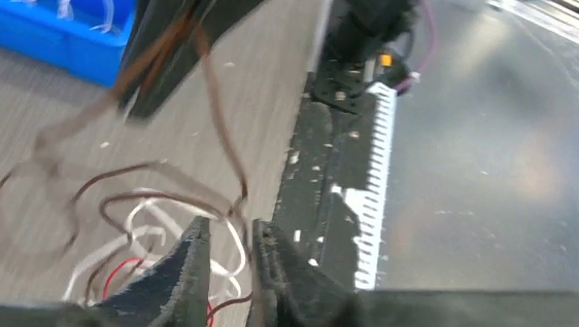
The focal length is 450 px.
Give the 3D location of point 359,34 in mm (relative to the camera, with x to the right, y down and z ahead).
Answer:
(85, -162, 571)

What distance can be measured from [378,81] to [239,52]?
199 millimetres

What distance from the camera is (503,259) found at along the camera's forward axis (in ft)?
1.890

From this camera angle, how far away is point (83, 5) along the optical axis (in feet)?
1.560

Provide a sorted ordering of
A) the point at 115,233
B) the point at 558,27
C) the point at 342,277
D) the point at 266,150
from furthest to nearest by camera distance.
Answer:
the point at 558,27 → the point at 266,150 → the point at 342,277 → the point at 115,233

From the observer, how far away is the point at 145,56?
12.9 cm

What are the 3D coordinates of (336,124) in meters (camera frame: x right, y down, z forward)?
(0.057, -0.048, 0.570)

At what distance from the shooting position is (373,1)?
1.683ft

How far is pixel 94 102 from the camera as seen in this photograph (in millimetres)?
461

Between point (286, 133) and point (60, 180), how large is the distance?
0.847 feet

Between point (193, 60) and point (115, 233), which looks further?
point (115, 233)

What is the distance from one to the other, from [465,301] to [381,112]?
0.587 m

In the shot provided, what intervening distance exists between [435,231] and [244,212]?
24.0cm

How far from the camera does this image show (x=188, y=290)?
0.093 metres

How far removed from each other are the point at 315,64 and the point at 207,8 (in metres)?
0.493

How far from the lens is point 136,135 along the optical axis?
1.522ft

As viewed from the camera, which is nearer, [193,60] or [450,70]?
[193,60]

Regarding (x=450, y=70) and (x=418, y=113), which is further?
(x=450, y=70)

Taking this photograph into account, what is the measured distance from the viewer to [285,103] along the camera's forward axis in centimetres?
55.8

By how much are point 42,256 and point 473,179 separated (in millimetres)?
526

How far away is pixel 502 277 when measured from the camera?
56.3cm

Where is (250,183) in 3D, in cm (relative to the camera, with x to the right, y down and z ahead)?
(-4.4, 2.2, 49.1)

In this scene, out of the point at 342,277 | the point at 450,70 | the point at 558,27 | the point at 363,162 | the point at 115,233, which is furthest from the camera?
the point at 558,27
